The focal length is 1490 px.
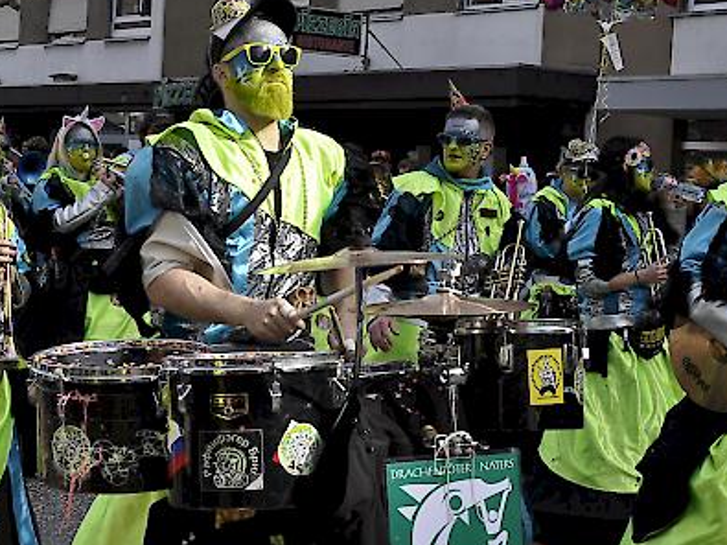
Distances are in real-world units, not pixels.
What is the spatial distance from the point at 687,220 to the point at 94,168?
13.8 feet

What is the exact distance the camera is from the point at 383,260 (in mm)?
3210

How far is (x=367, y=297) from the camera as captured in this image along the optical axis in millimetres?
4319

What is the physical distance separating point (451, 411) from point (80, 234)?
20.8 feet

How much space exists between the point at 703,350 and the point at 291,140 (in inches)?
51.2

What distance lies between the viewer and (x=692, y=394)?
13.8ft

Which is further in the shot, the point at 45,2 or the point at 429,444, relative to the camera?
the point at 45,2

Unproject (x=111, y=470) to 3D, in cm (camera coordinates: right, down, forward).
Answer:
(-55, 43, 329)

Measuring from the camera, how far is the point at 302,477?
10.4ft

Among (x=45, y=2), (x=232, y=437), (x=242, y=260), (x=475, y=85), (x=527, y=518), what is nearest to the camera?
(x=232, y=437)

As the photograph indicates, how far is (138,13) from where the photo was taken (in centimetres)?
2666

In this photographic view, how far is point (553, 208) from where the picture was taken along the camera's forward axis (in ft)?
26.1

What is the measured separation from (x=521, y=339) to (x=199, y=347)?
1.98m

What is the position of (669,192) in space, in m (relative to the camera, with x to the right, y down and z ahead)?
(1.60, -0.42, 7.76)

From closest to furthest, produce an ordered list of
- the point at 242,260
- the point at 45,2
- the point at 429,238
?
1. the point at 242,260
2. the point at 429,238
3. the point at 45,2

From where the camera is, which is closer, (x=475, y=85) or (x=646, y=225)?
(x=646, y=225)

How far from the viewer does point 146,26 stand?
2639cm

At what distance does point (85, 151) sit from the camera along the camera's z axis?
33.0 feet

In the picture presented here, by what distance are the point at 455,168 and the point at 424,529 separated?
175 inches

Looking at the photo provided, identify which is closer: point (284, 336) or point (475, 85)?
point (284, 336)

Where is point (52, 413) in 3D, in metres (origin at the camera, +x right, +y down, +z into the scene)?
(-0.70, 0.32, 3.38)

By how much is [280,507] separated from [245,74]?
1.19m

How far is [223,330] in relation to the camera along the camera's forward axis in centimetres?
365
